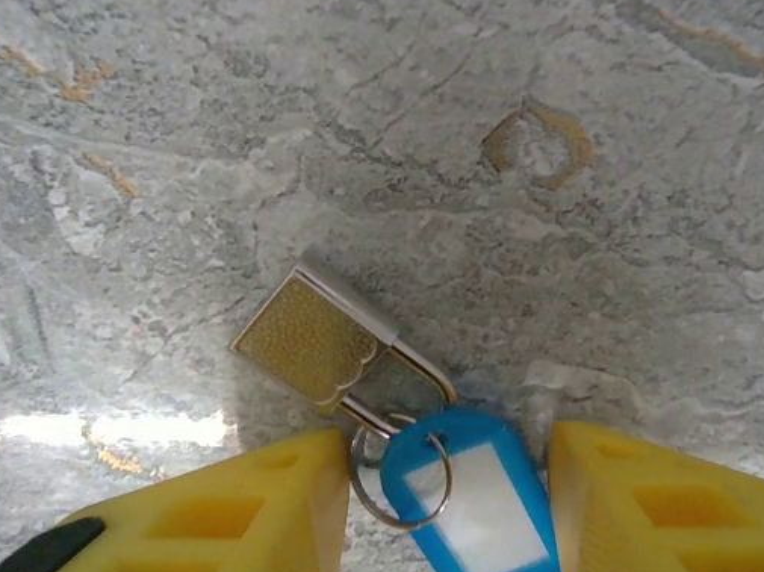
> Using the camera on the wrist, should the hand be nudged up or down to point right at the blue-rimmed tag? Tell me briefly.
Direction: down.
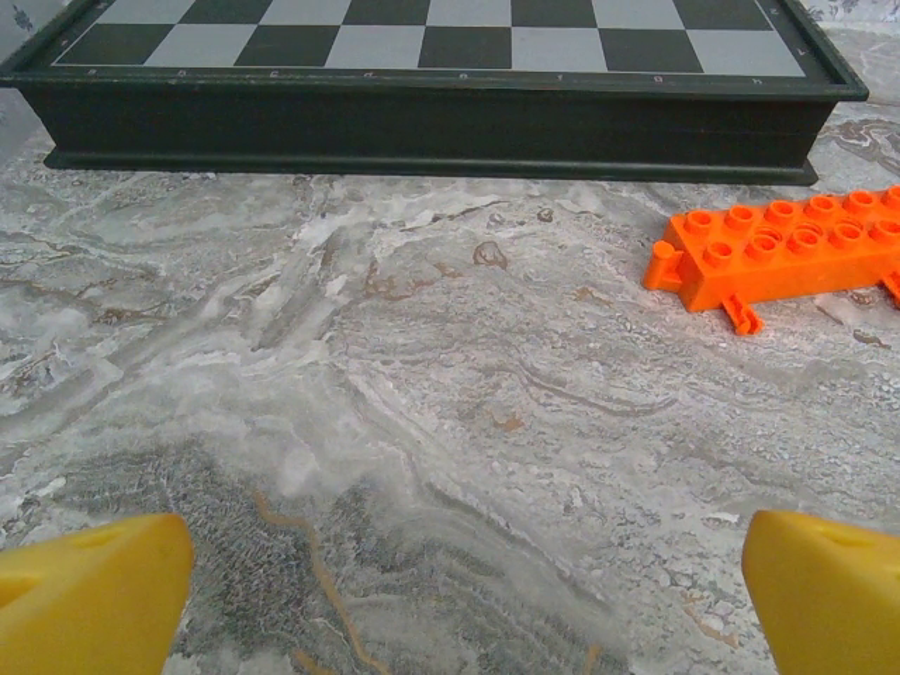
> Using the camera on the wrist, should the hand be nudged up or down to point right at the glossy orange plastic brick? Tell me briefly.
Direction: up.
